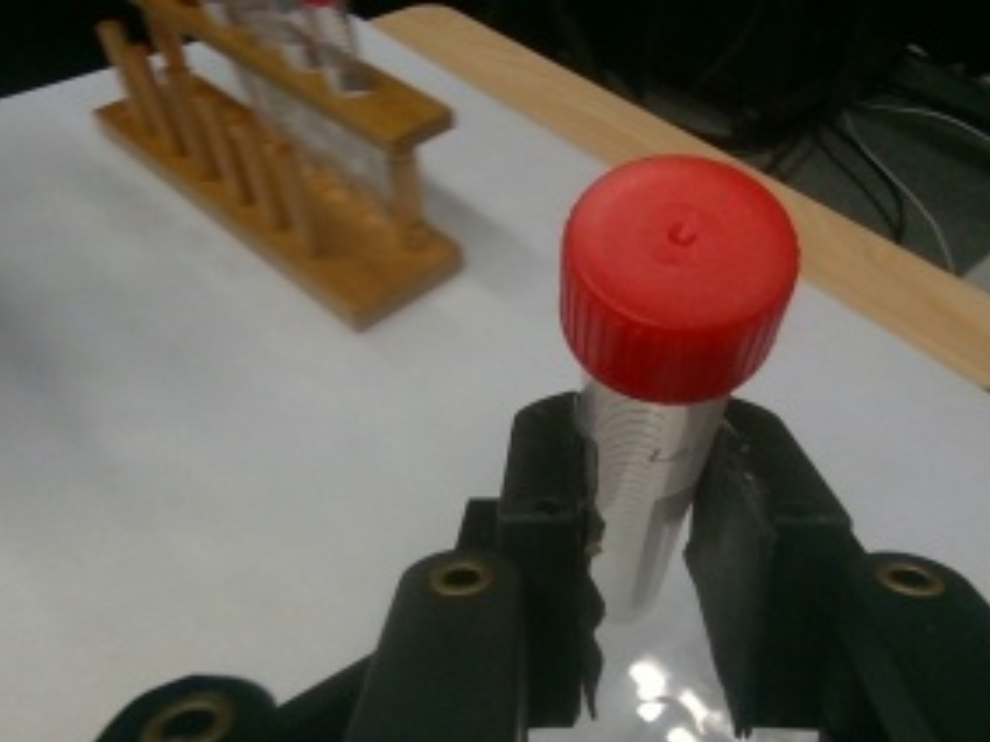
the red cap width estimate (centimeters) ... 1.8
